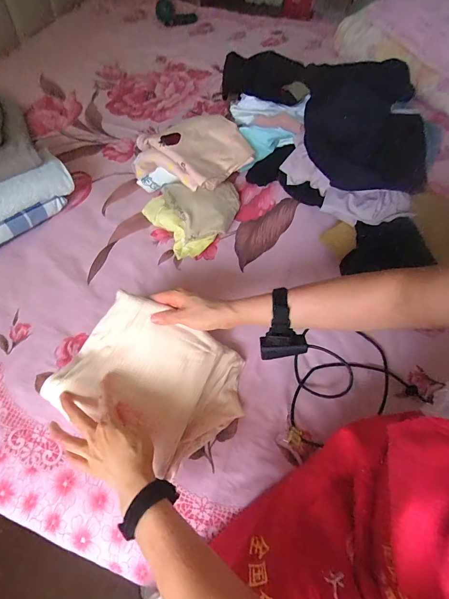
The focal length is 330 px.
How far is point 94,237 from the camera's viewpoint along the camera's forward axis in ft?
2.48

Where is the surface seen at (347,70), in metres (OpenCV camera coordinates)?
(0.287, -0.532, 0.796)

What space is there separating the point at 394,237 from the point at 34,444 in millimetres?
779

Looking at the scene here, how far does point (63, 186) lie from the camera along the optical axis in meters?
0.74

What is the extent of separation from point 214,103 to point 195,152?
414mm

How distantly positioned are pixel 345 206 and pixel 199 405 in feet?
1.60

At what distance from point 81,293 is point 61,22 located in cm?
120.6

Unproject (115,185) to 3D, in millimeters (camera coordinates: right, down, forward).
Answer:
(-280, -292, 844)

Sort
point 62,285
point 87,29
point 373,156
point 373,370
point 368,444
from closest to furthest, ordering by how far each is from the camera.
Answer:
point 368,444 → point 373,370 → point 62,285 → point 373,156 → point 87,29

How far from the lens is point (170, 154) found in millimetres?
723

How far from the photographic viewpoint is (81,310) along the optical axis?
644 millimetres

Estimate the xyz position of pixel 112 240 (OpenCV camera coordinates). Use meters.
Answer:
(-0.254, -0.131, 0.738)

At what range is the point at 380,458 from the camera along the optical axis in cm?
40.1

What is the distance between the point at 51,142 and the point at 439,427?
105.3 cm

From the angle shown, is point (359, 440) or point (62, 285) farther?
point (62, 285)

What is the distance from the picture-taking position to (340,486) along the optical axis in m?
0.40

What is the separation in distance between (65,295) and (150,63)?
3.440 feet

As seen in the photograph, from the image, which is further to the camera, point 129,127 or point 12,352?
point 129,127

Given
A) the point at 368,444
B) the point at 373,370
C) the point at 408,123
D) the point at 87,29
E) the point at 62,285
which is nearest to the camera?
the point at 368,444

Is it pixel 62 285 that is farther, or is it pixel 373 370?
pixel 62 285

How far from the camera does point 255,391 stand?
0.58 m

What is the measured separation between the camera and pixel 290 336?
489 mm

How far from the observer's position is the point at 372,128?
0.81 m
